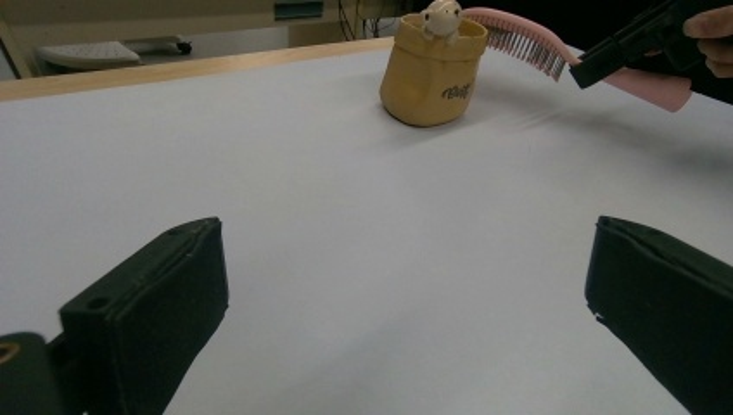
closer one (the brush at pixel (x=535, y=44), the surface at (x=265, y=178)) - The surface at (x=265, y=178)
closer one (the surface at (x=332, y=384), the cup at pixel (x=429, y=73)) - The surface at (x=332, y=384)
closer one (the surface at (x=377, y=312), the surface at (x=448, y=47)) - The surface at (x=377, y=312)
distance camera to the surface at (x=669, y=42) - 293 mm
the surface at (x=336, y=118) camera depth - 329 mm
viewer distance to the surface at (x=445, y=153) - 307 mm
